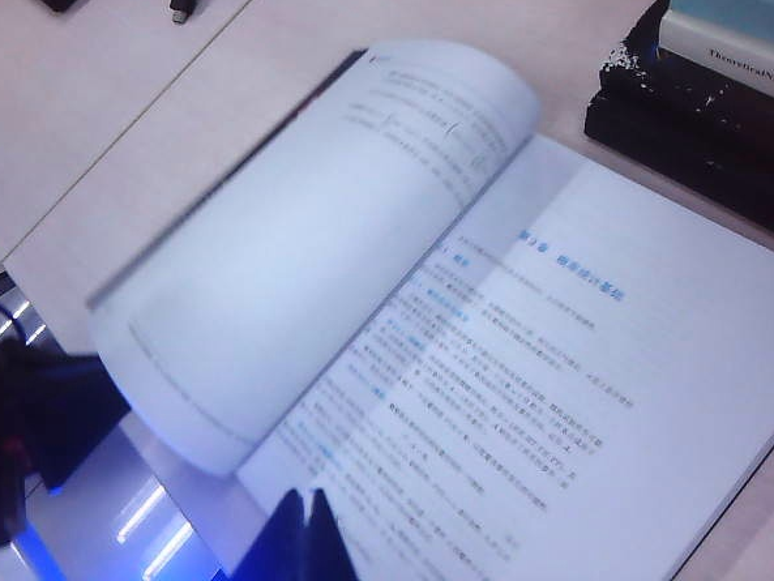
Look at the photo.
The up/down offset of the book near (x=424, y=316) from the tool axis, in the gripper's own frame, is 11 centimetres down.
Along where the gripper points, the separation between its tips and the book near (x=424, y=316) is 20 centimetres.
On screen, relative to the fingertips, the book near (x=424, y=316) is higher.
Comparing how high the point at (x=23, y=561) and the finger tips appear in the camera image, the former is lower.
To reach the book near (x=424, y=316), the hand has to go right.
